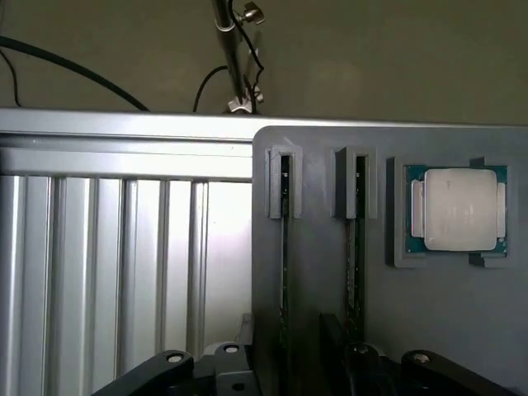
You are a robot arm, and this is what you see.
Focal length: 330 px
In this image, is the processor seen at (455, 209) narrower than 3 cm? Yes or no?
No.

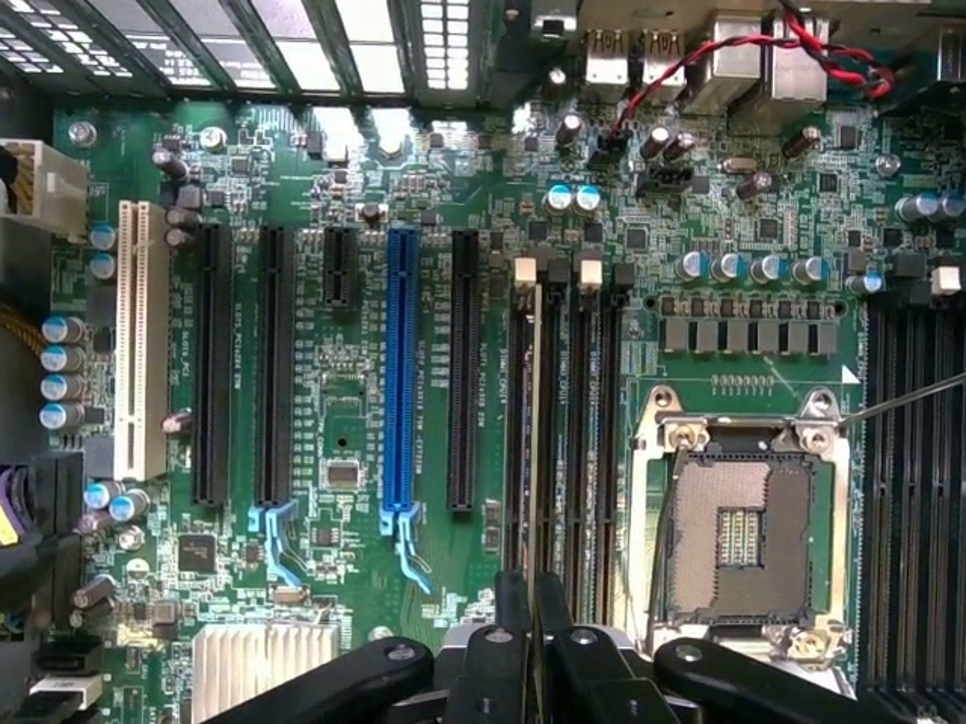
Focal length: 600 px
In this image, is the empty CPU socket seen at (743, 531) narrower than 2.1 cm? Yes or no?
No.

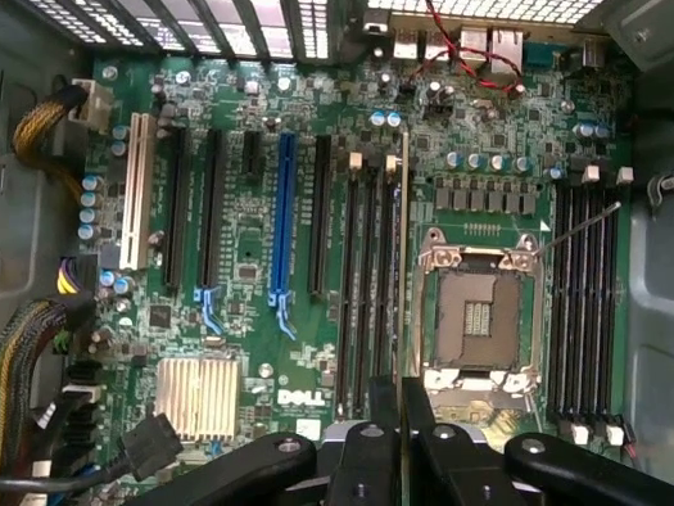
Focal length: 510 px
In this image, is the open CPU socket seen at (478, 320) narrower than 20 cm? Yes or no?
Yes.

